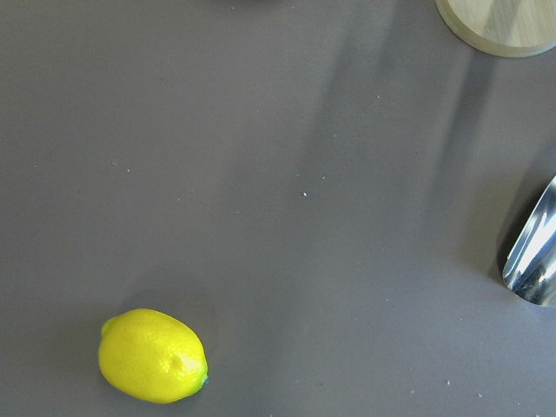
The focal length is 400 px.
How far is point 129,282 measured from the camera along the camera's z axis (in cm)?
36.1

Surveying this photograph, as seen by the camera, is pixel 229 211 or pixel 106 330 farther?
pixel 229 211

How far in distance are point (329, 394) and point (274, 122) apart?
250 millimetres

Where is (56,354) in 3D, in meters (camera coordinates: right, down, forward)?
(-0.196, 0.130, 0.352)

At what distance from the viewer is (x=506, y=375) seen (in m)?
0.350

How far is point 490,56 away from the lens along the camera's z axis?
393 mm

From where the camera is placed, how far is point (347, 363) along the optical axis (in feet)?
1.153

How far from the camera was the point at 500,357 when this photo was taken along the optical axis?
13.87 inches

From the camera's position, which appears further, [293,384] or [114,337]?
[293,384]

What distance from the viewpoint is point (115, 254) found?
36.5 centimetres

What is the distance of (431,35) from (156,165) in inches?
11.66

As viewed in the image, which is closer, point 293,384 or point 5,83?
point 293,384

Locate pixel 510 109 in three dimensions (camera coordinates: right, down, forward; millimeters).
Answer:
(222, -94, 385)

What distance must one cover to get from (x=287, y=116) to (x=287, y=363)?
0.225 meters

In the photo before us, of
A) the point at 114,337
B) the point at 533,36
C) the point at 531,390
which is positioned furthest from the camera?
the point at 533,36

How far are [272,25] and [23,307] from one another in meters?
0.351

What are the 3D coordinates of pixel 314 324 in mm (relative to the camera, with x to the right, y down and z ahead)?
(32, 104, 356)

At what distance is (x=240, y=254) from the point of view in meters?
0.365

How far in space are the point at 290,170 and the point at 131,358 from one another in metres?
0.205

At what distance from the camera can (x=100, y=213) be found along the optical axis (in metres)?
0.370

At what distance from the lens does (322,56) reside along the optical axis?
1.288 ft

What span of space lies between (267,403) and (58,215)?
0.253m

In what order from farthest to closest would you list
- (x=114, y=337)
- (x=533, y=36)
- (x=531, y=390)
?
(x=533, y=36), (x=531, y=390), (x=114, y=337)
